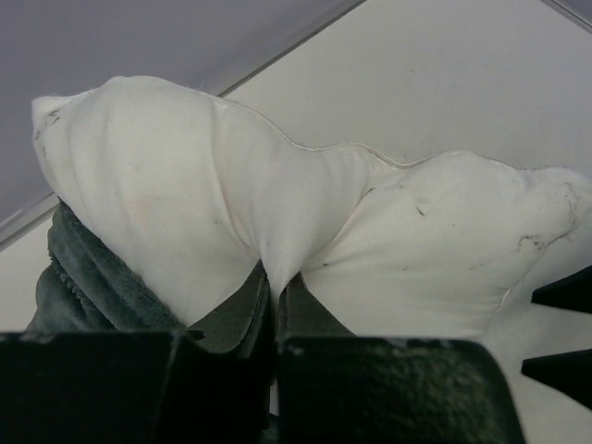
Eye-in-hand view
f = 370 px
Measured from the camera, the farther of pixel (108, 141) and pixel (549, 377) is pixel (549, 377).
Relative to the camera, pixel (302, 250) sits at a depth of 141 mm.
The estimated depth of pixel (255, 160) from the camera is 166 mm.
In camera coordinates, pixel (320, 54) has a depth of 632 mm.
